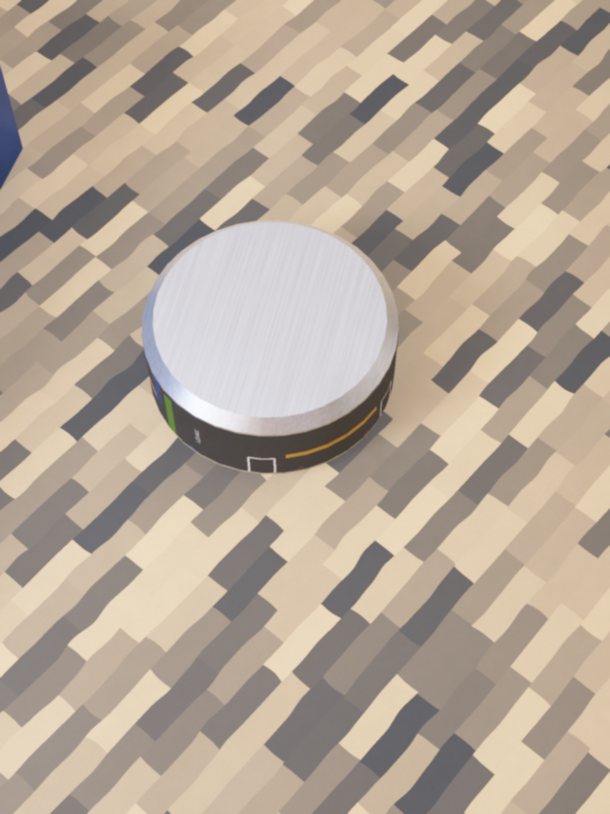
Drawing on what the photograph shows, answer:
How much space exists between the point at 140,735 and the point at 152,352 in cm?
12.1

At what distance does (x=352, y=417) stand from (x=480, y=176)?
134mm

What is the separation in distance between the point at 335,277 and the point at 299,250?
0.054 feet

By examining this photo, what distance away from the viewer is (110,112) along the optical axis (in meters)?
0.544

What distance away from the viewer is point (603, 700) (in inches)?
16.66

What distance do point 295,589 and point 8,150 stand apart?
0.206m

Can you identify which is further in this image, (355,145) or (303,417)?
(355,145)

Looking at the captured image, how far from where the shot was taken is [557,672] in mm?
428

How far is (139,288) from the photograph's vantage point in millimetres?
501

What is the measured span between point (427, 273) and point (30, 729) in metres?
0.213

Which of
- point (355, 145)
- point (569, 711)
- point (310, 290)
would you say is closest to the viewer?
point (569, 711)

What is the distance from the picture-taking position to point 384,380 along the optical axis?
0.450m

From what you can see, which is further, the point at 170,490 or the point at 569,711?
the point at 170,490

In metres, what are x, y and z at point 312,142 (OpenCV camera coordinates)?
(0.003, -0.103, 0.535)

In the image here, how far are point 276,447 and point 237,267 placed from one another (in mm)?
65

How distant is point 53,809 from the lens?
40.7cm

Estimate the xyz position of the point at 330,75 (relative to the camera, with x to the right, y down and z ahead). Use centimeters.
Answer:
(1.0, -13.3, 55.3)

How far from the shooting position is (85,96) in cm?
54.8

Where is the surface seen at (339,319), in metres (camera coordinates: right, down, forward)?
(0.011, -0.029, 0.452)

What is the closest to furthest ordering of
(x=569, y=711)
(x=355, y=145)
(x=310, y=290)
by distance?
(x=569, y=711), (x=310, y=290), (x=355, y=145)

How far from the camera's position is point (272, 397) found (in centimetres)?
43.7

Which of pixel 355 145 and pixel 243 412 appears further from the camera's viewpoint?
pixel 355 145

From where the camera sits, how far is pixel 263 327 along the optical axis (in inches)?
17.73
